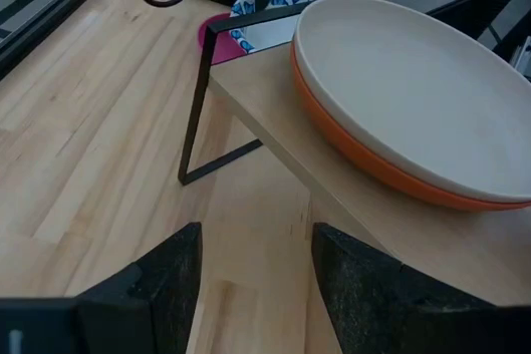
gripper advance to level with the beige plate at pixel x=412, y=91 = 15.7 centimetres
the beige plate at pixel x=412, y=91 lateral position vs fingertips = 12.5 centimetres to the right
